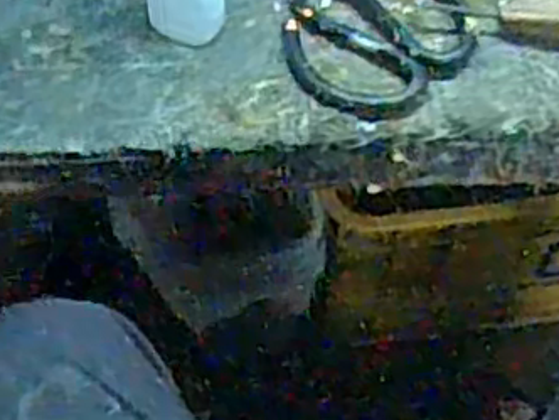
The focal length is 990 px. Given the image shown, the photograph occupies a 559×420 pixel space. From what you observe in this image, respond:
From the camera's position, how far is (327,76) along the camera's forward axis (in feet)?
1.795

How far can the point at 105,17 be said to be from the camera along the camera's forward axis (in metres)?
0.574

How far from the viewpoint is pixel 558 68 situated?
1.802 ft

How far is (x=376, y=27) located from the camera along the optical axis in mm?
558

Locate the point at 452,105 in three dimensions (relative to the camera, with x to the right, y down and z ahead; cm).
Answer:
(9.2, -5.6, 53.5)

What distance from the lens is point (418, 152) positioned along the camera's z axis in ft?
1.768

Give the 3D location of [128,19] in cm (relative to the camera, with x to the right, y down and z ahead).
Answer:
(-8.9, -11.2, 57.5)

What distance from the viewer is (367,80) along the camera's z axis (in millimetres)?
546

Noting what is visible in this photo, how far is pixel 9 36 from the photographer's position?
56.6 centimetres

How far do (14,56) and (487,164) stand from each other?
0.272 m

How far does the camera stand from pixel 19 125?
20.77 inches

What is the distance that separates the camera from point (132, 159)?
527 mm

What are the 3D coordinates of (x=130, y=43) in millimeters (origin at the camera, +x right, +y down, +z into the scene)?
(-86, -97, 565)
